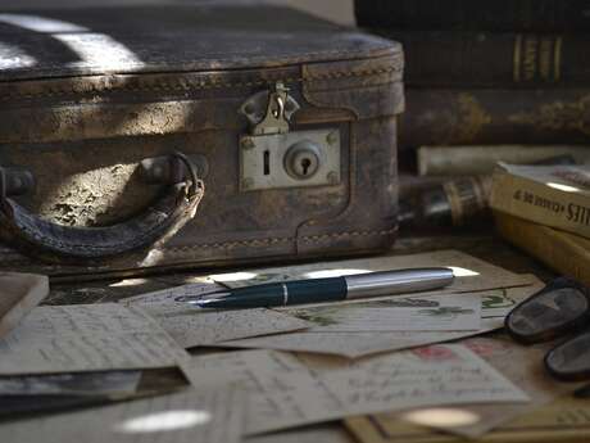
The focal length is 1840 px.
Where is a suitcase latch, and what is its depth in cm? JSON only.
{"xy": [284, 147], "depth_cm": 99.8}
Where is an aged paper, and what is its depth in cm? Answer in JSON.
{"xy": [349, 387], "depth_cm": 82.2}
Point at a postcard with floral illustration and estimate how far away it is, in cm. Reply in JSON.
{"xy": [396, 315], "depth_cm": 90.8}
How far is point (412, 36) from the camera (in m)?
1.102
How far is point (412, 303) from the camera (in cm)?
92.8
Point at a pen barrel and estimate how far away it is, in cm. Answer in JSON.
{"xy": [287, 293], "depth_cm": 92.0}
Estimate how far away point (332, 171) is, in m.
1.012
